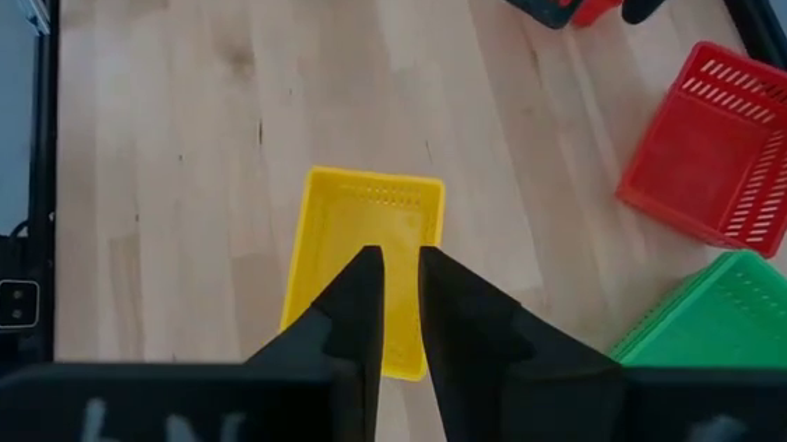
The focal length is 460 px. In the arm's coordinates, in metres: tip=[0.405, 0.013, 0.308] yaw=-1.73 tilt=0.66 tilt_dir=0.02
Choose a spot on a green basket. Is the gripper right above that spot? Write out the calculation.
Green basket: at (716, 309)
Going straight down, the gripper lands at: (414, 311)
Gap right in the image ≈ 0.248 m
Gap up in the image ≈ 0.000 m
Image right, in the arm's axes = (cos(yaw), sin(yaw)) = (cos(-1.73), sin(-1.73)) = (-0.159, -0.987)
Image up, in the arm's axes = (-sin(yaw), cos(yaw)) = (0.987, -0.159)
Move = gap right × image right + gap up × image up = 0.248 × (-0.159, -0.987) + 0.000 × (0.987, -0.159) = (-0.039, -0.245) m
Target = tip + move = (0.405, 0.013) + (-0.039, -0.245) = (0.366, -0.232) m
Distance to move = √((-0.039)² + (-0.245)²) = 0.248 m
Lined up (within 0.02 m)? 0.248 ≥ 0.02, so no
